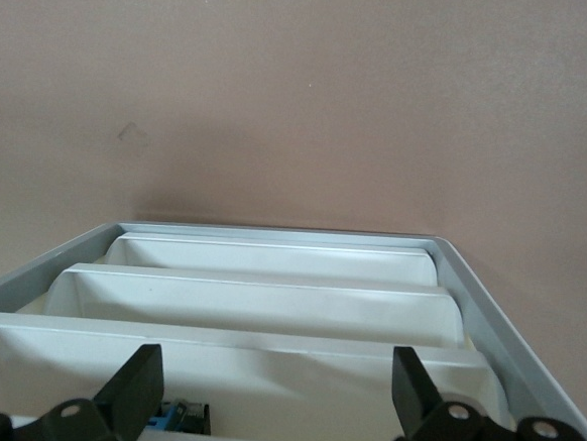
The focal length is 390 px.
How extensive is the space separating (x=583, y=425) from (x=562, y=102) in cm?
22.9

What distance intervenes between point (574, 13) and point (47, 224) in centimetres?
44.9

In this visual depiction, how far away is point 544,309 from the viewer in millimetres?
315

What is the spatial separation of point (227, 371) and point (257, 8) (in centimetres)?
24.5

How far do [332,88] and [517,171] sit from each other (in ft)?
0.499

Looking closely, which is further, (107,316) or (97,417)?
(107,316)

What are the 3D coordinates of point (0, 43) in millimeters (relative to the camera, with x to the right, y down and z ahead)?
(-236, -142, 319)

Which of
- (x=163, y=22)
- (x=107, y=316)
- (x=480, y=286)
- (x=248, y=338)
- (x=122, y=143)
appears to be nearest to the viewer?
(x=248, y=338)

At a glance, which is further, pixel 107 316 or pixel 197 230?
pixel 197 230

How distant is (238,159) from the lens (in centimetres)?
31.7

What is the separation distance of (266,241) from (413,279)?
117 millimetres

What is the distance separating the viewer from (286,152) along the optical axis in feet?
1.015

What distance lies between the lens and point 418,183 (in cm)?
30.1

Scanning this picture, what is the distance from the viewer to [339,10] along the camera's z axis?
0.274m

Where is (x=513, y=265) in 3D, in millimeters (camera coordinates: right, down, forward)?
(177, 37, 308)

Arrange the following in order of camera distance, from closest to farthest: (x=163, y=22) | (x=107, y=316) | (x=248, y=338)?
(x=248, y=338)
(x=107, y=316)
(x=163, y=22)

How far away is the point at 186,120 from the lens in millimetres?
314

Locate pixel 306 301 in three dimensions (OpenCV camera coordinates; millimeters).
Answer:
(8, 51, 247)

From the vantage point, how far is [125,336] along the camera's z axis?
188mm

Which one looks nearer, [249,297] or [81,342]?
[81,342]

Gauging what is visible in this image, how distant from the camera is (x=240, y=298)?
25.3 cm

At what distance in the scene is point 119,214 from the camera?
348mm

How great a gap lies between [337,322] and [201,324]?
9.1 centimetres
